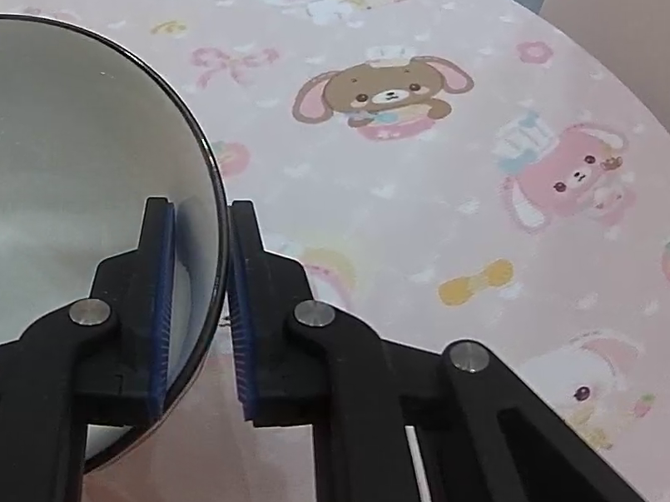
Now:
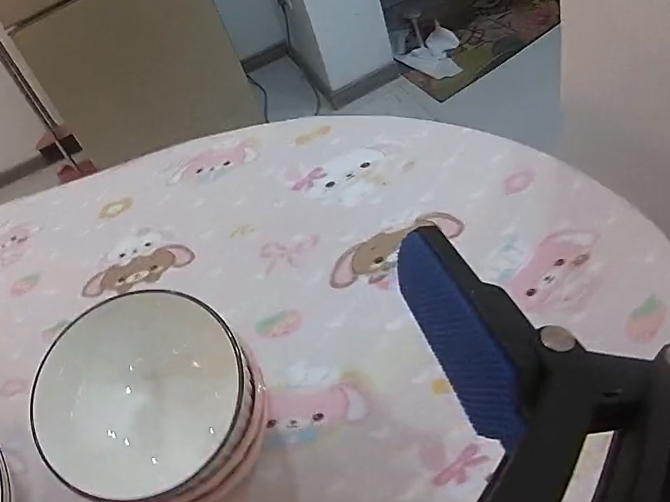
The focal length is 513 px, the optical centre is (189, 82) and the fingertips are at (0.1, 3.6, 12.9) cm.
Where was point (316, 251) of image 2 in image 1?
[273, 68]
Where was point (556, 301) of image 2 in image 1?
[587, 206]
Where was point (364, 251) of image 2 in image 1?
[341, 82]
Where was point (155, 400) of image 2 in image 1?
[15, 238]
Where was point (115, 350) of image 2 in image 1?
out of view
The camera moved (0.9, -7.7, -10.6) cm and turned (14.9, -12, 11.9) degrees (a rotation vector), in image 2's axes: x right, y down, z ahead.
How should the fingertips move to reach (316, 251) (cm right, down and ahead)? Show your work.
Match in image 1: (273, 68)
Lens distortion: too large to triangulate
Depth by eye ~ 34.8 cm
Right of the camera ~ 9.2 cm
Down from the camera ~ 12.2 cm
Offset = (right, down, depth) - fingertips = (9.2, 12.2, 34.8) - (0.1, 3.6, 12.9) = (9.1, 8.6, 21.9) cm
Between the fingers? no
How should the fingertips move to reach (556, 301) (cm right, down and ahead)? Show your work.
Match in image 1: (587, 206)
Lens distortion: large, but it has little effect on this depth
Corrected for the turn = (587, 206) rotated by (-14.9, 12, -11.9) degrees = (892, 278)
Disparity in x = 892 - 556 = 336 px
Pixels from centre = 892 - 189 = 703 px
Depth = (focal length * move right - pixels from centre * move ahead) / disparity = (513 * 0.9 - 703 * (-10.6)) / 336 = (461.7 - (-7451.8)) / 336 = 7913.5 / 336 = 23.6 cm
Right of the camera ~ 22.8 cm
Down from the camera ~ 13.7 cm
Offset = (right, down, depth) - fingertips = (22.8, 13.7, 23.6) - (0.1, 3.6, 12.9) = (22.7, 10.1, 10.7) cm
Between the fingers? no
